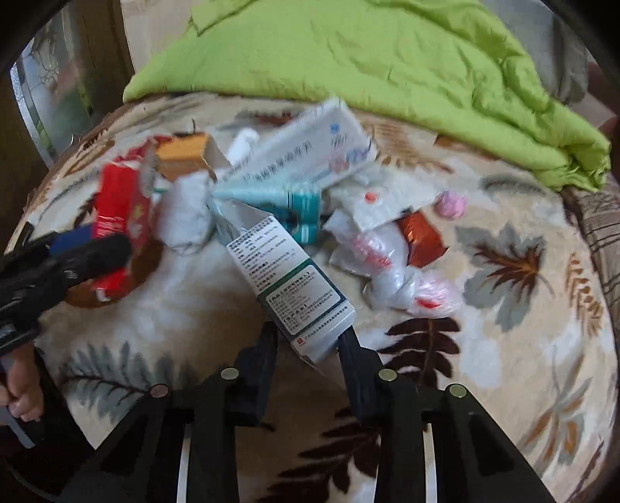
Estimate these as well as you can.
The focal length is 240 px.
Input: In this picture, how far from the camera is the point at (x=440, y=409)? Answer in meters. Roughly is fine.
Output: ~0.06m.
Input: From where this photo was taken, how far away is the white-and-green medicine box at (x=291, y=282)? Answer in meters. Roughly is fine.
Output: ~0.12m.
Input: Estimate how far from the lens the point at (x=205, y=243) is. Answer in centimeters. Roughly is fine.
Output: ~19cm.
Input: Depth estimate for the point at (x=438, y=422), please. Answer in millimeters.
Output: ~60mm.
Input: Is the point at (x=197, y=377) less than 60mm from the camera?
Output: No.
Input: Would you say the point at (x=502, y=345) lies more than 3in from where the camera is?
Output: Yes.
